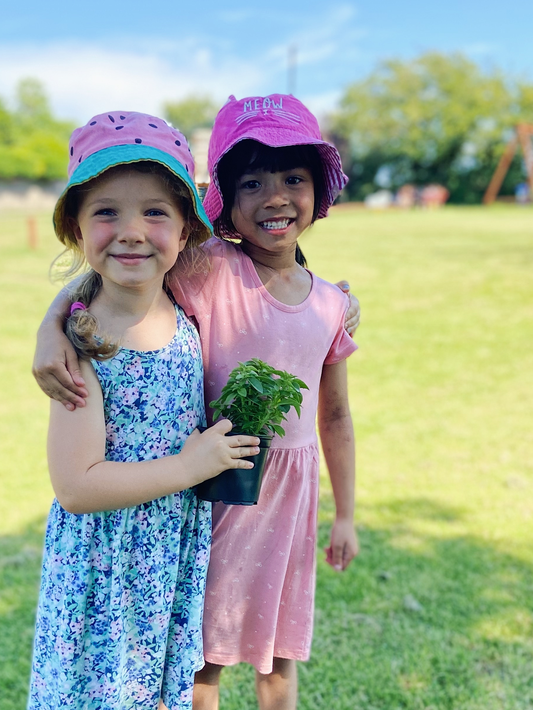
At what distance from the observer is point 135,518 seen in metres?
1.77

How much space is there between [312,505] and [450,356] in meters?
5.93

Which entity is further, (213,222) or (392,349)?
(392,349)

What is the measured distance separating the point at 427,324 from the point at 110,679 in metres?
7.80

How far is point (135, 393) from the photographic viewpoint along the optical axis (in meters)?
1.73

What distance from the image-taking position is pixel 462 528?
3992 mm

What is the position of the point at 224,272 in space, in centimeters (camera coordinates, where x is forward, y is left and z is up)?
(192, 10, 19)

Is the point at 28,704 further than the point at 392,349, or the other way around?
the point at 392,349

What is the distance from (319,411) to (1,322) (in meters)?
7.72

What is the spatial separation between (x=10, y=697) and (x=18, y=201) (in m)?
45.9

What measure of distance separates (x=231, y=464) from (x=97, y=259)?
1.62 ft

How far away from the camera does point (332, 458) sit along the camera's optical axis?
2178 mm

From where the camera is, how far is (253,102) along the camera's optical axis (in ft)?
6.27

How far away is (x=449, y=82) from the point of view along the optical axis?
47.9 metres

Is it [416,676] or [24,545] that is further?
[24,545]

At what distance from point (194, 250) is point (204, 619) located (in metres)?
0.88

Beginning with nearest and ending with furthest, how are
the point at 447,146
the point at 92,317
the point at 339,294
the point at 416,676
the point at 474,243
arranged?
the point at 92,317 → the point at 339,294 → the point at 416,676 → the point at 474,243 → the point at 447,146

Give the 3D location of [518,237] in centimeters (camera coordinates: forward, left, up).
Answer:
(1840, -526, 244)

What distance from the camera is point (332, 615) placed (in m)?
3.14

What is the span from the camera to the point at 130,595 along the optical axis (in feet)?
5.89

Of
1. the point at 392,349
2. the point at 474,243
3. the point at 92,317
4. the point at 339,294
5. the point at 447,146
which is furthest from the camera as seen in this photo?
the point at 447,146

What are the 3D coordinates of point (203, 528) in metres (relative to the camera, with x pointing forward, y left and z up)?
(1.89, 0.14, -0.40)

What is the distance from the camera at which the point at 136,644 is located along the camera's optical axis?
5.99ft
